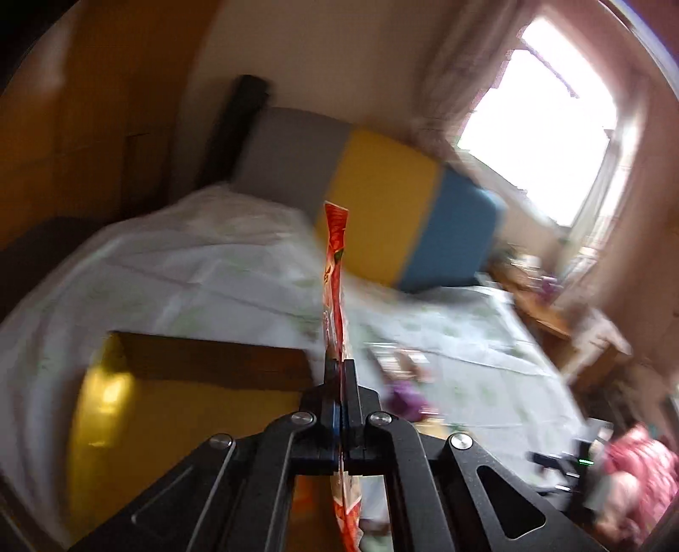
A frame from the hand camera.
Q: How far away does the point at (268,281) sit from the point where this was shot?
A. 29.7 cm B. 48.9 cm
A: B. 48.9 cm
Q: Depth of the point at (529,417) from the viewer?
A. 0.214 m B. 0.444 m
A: B. 0.444 m
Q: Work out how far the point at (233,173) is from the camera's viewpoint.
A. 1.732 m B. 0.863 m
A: B. 0.863 m
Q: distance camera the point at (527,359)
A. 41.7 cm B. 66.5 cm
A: B. 66.5 cm
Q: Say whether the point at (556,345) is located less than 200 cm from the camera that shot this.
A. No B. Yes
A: B. Yes
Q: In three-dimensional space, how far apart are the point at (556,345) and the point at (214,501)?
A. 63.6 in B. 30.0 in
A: A. 63.6 in
